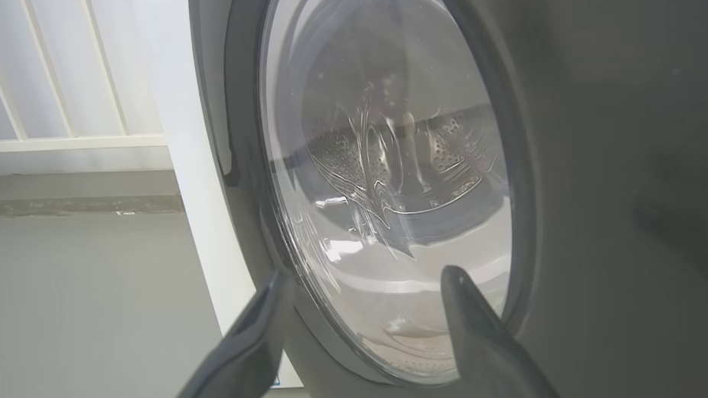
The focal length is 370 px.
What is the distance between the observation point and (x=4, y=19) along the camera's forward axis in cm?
105.3

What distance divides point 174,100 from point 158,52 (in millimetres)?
49

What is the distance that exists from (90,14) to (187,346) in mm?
948

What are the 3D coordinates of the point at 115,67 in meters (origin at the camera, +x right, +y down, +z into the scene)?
(-0.698, -0.387, 1.137)

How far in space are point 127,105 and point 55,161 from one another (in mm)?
352

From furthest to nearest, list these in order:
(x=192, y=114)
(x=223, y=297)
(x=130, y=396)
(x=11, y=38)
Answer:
(x=11, y=38), (x=130, y=396), (x=223, y=297), (x=192, y=114)

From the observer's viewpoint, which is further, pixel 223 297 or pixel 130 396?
pixel 130 396

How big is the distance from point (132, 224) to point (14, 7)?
66.9 cm

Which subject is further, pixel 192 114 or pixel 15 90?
pixel 15 90

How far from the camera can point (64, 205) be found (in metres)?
1.200

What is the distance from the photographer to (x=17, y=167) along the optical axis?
4.203ft

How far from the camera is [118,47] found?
1114 mm

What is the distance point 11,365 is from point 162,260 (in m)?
0.380

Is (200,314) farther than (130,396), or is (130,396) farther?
(200,314)

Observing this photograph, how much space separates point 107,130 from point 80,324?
0.670 meters

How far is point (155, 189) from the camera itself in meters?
1.236

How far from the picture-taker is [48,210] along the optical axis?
4.017ft

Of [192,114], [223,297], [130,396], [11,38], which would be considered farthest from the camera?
[11,38]

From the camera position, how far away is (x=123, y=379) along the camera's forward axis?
671 mm

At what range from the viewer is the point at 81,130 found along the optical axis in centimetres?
121.0

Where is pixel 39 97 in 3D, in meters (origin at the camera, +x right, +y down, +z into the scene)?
(-0.939, -0.304, 1.152)

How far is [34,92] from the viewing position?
1.145m

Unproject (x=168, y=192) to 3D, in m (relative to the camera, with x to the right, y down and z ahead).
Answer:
(-0.581, -0.018, 1.216)
